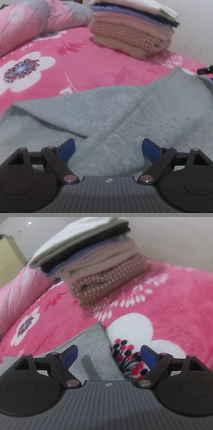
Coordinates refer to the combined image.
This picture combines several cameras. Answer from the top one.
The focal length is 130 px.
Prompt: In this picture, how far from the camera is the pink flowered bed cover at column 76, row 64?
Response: 0.356 m

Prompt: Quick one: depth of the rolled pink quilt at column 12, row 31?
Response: 0.379 m

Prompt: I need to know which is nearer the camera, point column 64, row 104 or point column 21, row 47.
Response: Point column 64, row 104

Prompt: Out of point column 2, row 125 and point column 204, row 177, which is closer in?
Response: Point column 204, row 177

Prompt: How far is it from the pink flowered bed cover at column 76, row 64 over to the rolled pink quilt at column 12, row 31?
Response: 0.383 m

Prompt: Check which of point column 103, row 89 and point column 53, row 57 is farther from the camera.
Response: Point column 53, row 57

